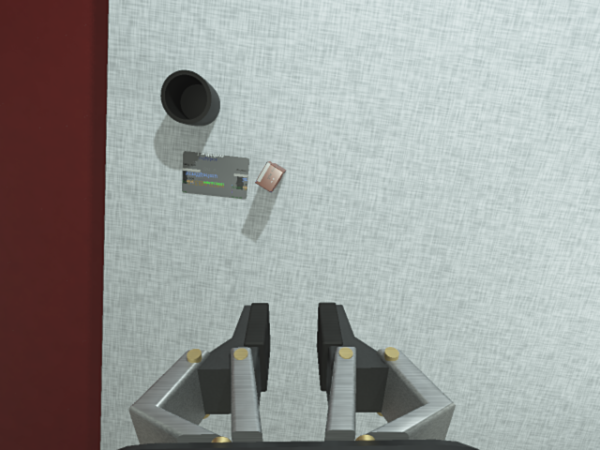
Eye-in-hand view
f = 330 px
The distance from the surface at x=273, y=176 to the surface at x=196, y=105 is 0.141 metres.
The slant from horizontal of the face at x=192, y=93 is 0 deg.
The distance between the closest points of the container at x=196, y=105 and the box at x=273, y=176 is 0.086 metres.
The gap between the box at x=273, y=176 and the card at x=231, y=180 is 0.017 metres.
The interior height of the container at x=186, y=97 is 0.042 metres.
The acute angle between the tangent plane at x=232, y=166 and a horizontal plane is 0 deg.
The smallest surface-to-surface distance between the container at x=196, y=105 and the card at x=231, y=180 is 0.033 metres.
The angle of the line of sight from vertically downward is 12 deg.
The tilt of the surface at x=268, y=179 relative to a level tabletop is 0 deg.
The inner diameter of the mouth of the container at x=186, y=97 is 0.048 metres.
